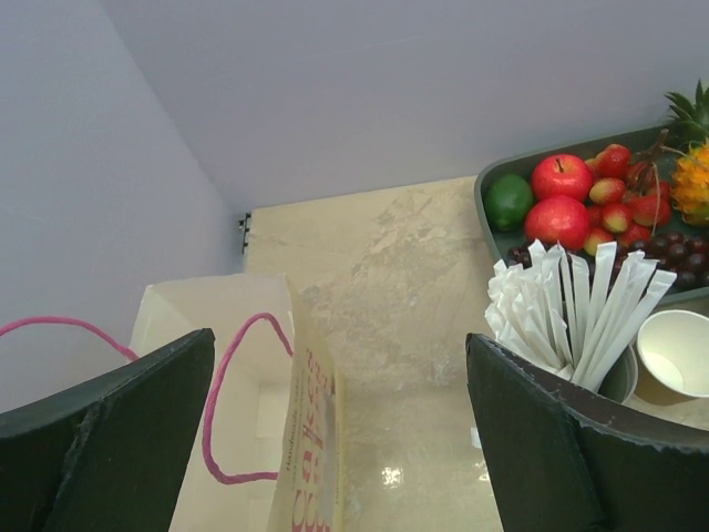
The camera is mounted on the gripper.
(1) the depth at the surface at x=483, y=165?
Solution: 26.2 inches
(2) the depth at the bag located at x=316, y=443?
Solution: 13.4 inches
(3) the depth at the surface at x=104, y=31?
Solution: 17.7 inches
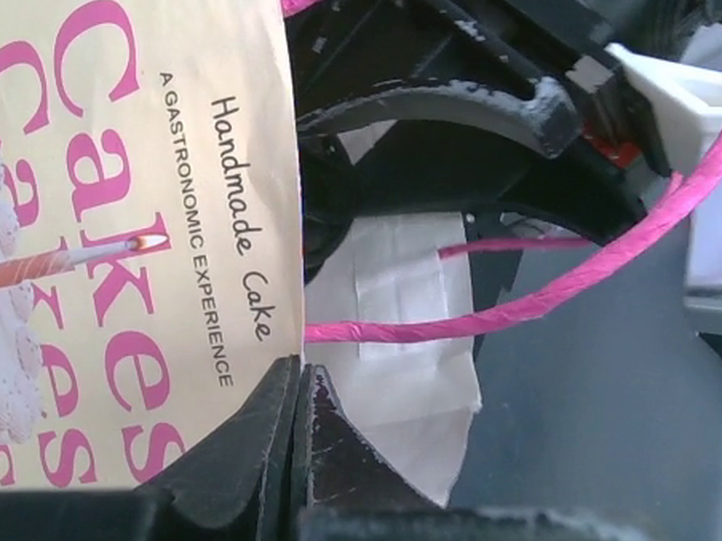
(4) the depth at the bag located at x=53, y=203?
Solution: 6.5 inches
(5) the depth at the surface at x=27, y=418?
Solution: 7.1 inches
(6) the depth at the surface at x=486, y=270?
Solution: 23.8 inches
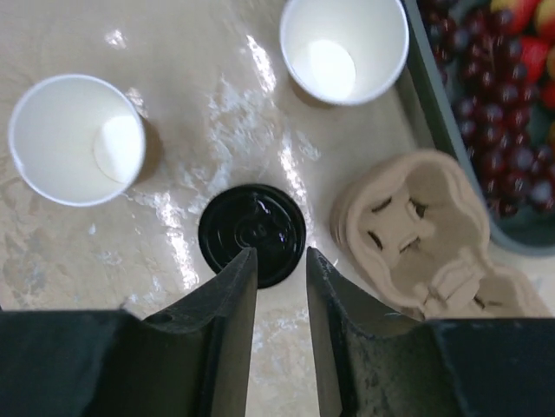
(7) the depth at the surface at x=252, y=259?
Solution: 5.2 inches
(8) the depth at the pulp cup carrier located at x=408, y=234?
Solution: 11.8 inches
(9) the depth at the surface at x=97, y=265?
Solution: 12.9 inches
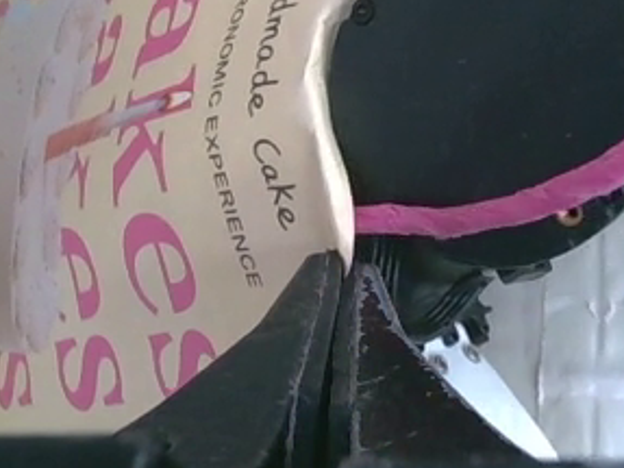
(10) the depth at the bag located at x=146, y=116?
Solution: 6.8 inches
(11) the depth at the surface at x=129, y=362?
Solution: 6.8 inches
(12) the depth at the surface at x=416, y=173?
Solution: 5.3 inches
